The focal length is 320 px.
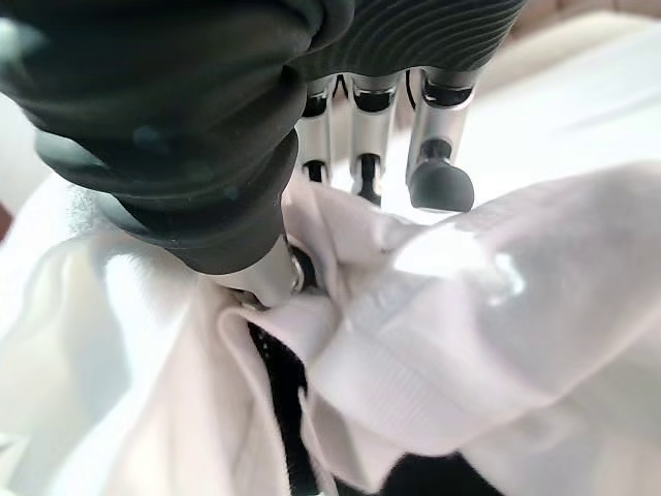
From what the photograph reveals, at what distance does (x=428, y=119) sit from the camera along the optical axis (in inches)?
5.31

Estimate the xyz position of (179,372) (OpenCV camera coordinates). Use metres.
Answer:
(-0.037, 0.030, 0.089)

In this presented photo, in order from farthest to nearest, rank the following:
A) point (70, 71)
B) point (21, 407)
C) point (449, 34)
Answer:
1. point (21, 407)
2. point (449, 34)
3. point (70, 71)

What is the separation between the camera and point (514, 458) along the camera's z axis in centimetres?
8.8

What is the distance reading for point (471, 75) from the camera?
0.105m

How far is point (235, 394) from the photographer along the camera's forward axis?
3.73 inches

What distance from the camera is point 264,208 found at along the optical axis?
0.201ft

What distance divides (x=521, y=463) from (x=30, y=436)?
0.156 m

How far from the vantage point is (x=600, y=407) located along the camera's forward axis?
8.8 centimetres

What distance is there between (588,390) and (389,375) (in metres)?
0.056

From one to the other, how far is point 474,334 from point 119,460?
98mm

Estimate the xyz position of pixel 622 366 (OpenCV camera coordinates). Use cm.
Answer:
(8.2, 2.9, 8.8)

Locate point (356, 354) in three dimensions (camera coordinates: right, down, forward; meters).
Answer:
(0.010, 0.024, 0.083)

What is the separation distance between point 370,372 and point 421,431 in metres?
0.019

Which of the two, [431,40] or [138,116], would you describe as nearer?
[138,116]

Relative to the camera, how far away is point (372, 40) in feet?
0.237

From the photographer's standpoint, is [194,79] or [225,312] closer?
[194,79]

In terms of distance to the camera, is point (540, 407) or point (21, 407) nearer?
point (540, 407)

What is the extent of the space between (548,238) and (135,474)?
0.124m

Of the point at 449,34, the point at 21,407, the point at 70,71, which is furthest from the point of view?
the point at 21,407

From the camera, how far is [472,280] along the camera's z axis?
0.085m

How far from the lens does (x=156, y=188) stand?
49 millimetres

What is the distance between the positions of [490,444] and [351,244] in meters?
0.067
